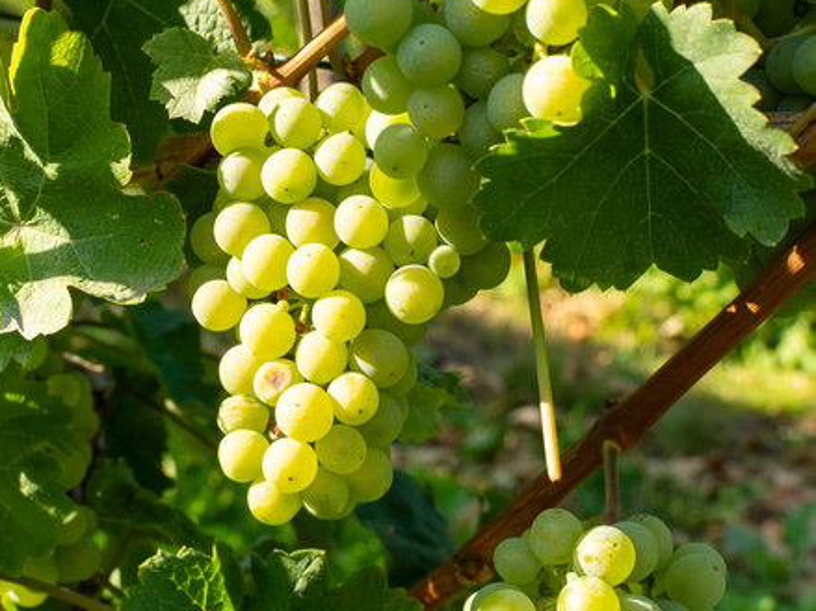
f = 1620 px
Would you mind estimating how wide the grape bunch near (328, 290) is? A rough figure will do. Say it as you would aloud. eight centimetres
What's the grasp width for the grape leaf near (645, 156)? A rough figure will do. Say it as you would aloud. eight centimetres
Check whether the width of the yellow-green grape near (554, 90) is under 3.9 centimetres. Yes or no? yes
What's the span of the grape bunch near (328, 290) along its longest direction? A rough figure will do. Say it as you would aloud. twelve centimetres
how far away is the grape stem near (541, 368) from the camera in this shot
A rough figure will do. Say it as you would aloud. forty-five centimetres
